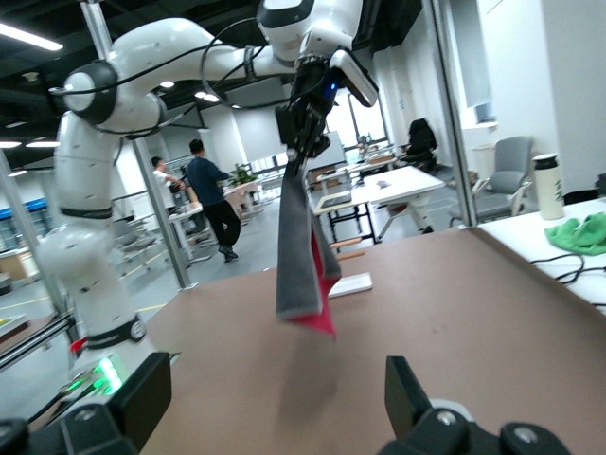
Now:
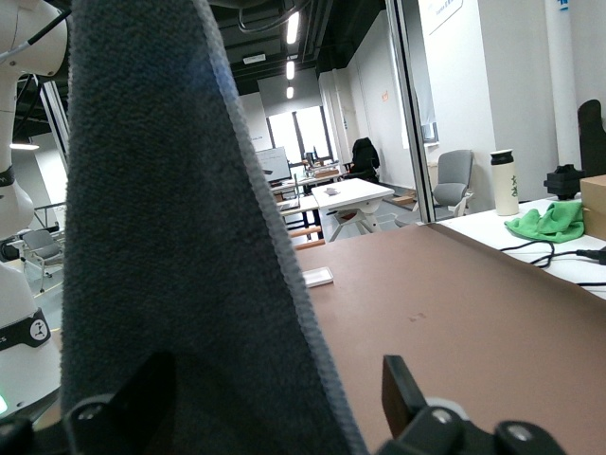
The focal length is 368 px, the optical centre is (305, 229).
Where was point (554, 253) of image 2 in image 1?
[583, 268]
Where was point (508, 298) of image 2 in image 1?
[525, 314]
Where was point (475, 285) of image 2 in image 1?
[498, 299]
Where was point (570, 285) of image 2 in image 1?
[585, 305]
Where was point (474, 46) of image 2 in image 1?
[535, 26]
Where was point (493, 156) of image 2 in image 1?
[538, 161]
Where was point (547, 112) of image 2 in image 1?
out of view
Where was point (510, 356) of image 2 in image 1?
[510, 372]
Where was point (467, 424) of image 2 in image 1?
on the gripper
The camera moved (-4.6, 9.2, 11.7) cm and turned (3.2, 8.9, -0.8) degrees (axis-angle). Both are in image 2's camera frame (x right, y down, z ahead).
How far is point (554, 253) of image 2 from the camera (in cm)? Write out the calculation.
In image 1: (583, 268)
Lens distortion: small
Without the rotation = (583, 268) rotated by (-3.2, -8.9, 0.8) degrees = (503, 287)
Parallax in x = 503 - 554 = -51 px
Pixels from centre = 503 - 305 = 198 px
Depth = (focal length × move right - pixels from centre × move ahead) / parallax = (368 × (-4.6) - 198 × 11.7) / (-51) = (-1692.8 - 2316.6) / (-51) = -4009.4 / (-51) = 78.6 cm
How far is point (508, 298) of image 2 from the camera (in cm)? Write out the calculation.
In image 1: (525, 314)
Lens distortion: small
Without the rotation = (525, 314) rotated by (-3.2, -8.9, 0.8) degrees = (455, 331)
Parallax in x = 455 - 508 = -53 px
Pixels from centre = 455 - 305 = 150 px
Depth = (focal length × move right - pixels from centre × move ahead) / parallax = (368 × (-4.6) - 150 × 11.7) / (-53) = (-1692.8 - 1755) / (-53) = -3447.8 / (-53) = 65.1 cm
